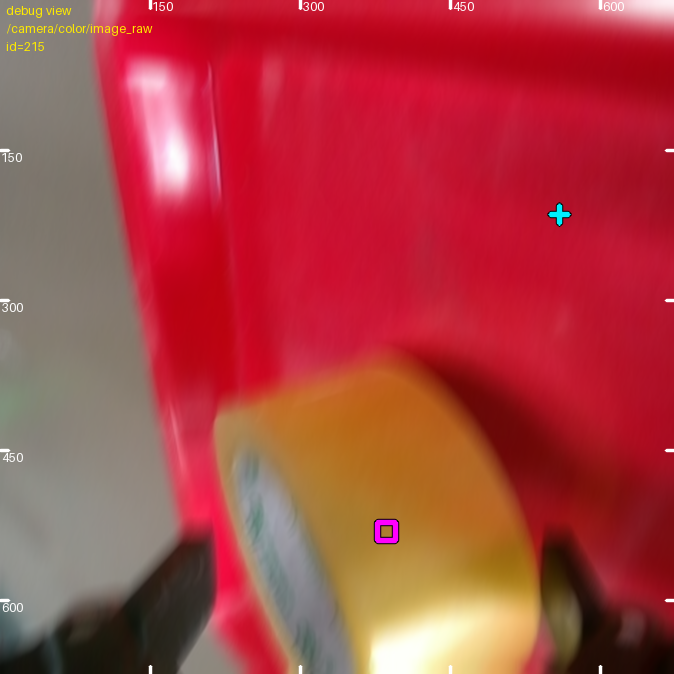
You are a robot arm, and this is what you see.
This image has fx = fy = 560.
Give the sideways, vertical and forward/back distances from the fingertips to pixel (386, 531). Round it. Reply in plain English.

0 cm to the right, 2 cm up and 4 cm back, gripper frame.

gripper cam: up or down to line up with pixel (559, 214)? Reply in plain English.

Up, in its own frame.

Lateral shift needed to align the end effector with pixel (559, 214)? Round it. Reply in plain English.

Close to 5 cm to the right.

